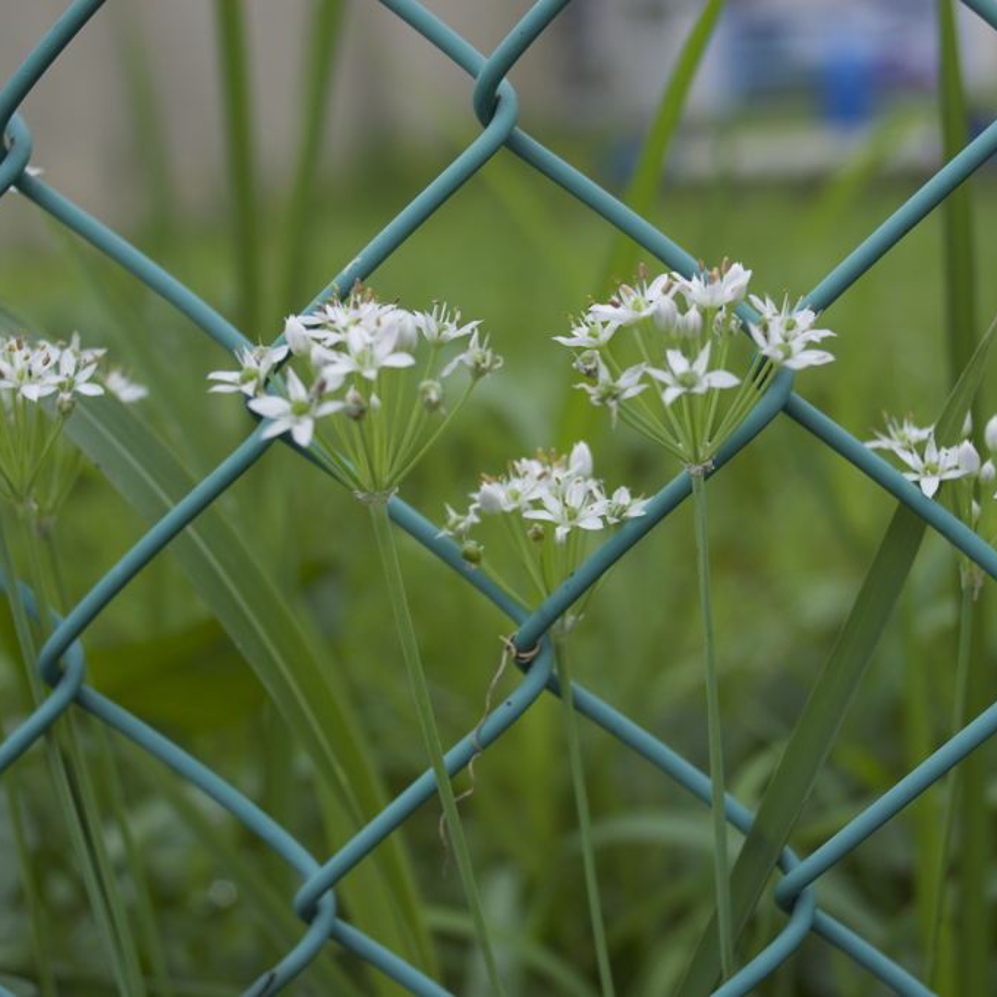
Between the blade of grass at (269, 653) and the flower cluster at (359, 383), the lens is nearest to the flower cluster.
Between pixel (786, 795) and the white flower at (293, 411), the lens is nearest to the white flower at (293, 411).
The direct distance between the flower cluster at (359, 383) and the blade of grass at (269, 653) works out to 0.071 m.
